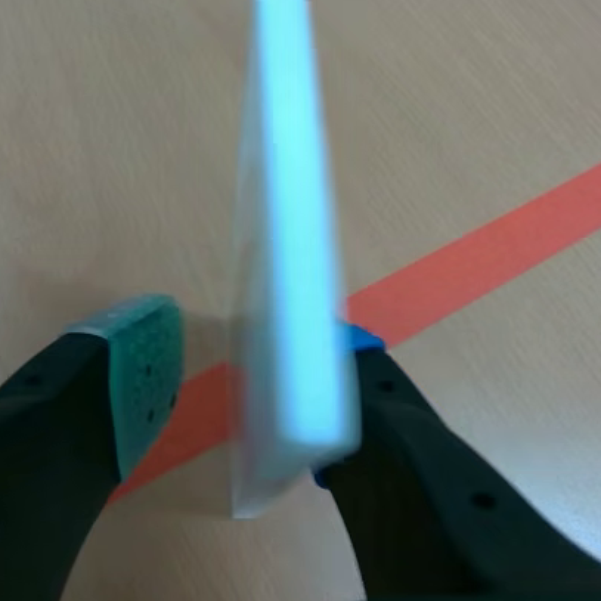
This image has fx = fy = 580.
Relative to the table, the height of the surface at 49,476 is 68 mm.
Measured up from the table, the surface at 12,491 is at 76 mm.
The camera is 162 mm above the table.
